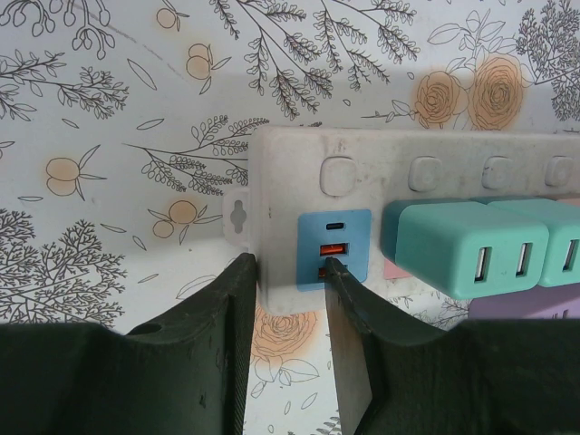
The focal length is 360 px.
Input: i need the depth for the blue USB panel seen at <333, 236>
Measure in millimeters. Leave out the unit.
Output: 146
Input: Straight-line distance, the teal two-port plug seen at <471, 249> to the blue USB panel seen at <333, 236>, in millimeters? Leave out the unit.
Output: 52
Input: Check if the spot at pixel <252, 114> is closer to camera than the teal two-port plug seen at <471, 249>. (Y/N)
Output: N.
